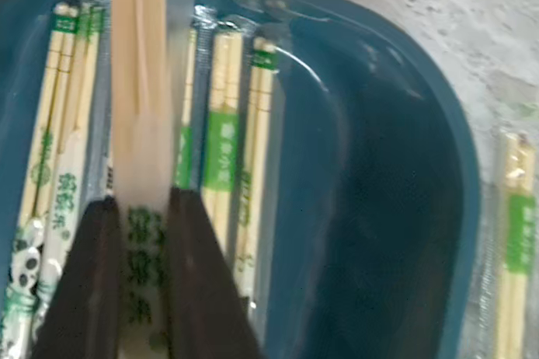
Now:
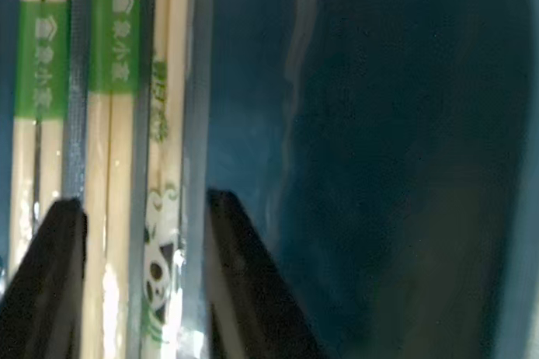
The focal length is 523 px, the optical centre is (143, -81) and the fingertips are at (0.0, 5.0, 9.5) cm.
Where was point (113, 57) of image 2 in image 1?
[219, 166]
